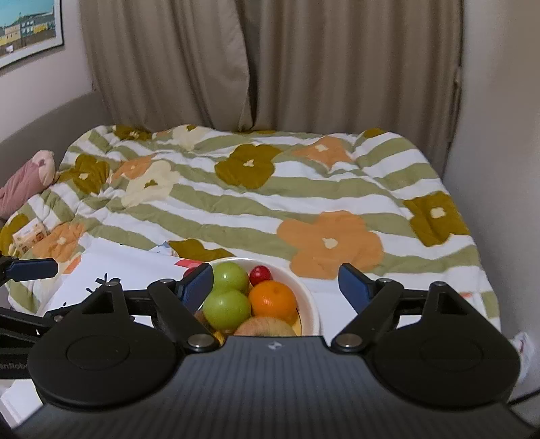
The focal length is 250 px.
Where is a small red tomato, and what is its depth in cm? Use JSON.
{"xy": [259, 273], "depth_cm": 32.3}
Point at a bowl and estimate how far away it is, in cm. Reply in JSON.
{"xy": [308, 313], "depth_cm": 28.5}
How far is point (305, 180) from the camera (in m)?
0.805
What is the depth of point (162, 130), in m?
1.454
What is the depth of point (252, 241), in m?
0.664
